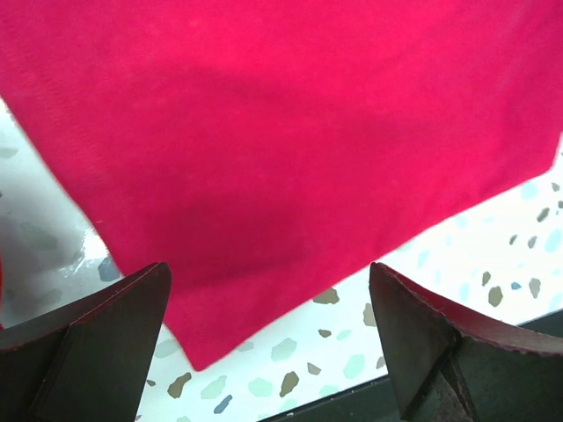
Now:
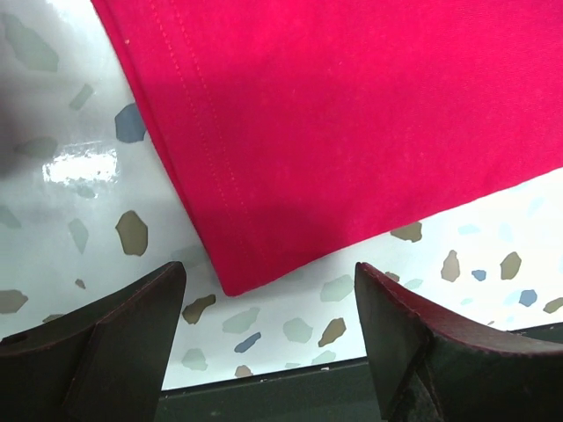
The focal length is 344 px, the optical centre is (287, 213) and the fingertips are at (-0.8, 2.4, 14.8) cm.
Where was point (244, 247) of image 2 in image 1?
[204, 333]
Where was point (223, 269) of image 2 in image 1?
[193, 351]
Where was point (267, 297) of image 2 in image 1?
[230, 366]
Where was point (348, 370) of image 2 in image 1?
[310, 412]
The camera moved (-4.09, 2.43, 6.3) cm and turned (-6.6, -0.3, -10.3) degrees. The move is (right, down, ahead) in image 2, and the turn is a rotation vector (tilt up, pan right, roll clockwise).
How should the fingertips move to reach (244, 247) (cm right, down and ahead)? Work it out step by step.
Same point in image 1: (204, 333)
Lens distortion: small
With the camera's turn undone = (204, 333) rotated by (6.6, 0.3, 10.3) degrees = (192, 274)
Shift in x = 192 - 244 = -52 px
Pixels from centre = 192 - 287 = -95 px
Depth = (focal length · move right - pixels from centre · move ahead) / shift = (344 · (-4.09) - (-95) · 6.3) / (-52) = (-1406.96 - (-598.5)) / (-52) = -808.46 / (-52) = 15.5 cm
Right of the camera = (x - centre x) · depth / focal length = (244 - 287) · 15.5 / 344 = -1.9 cm
Down from the camera = (y - centre y) · depth / focal length = (247 - 213) · 15.5 / 344 = 1.5 cm
From the fingertips = (right, down, depth) - fingertips = (-1.9, 1.5, 15.5) - (-0.8, 2.4, 14.8) = (-1.1, -0.9, 0.7) cm
Between the fingers? maybe
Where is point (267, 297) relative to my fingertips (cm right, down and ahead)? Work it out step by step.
Same point in image 1: (230, 366)
Lens distortion: small
With the camera's turn undone = (230, 366) rotated by (6.6, 0.3, 10.3) degrees = (212, 309)
Shift in x = 212 - 267 = -55 px
Pixels from centre = 212 - 287 = -75 px
Depth = (focal length · move right - pixels from centre · move ahead) / shift = (344 · (-4.09) - (-75) · 6.3) / (-55) = (-1406.96 - (-472.5)) / (-55) = -934.46 / (-55) = 17.0 cm
Right of the camera = (x - centre x) · depth / focal length = (267 - 287) · 17.0 / 344 = -1.0 cm
Down from the camera = (y - centre y) · depth / focal length = (297 - 213) · 17.0 / 344 = 4.2 cm
From the fingertips = (right, down, depth) - fingertips = (-1.0, 4.2, 17.0) - (-0.8, 2.4, 14.8) = (-0.2, 1.8, 2.2) cm
Between the fingers? no
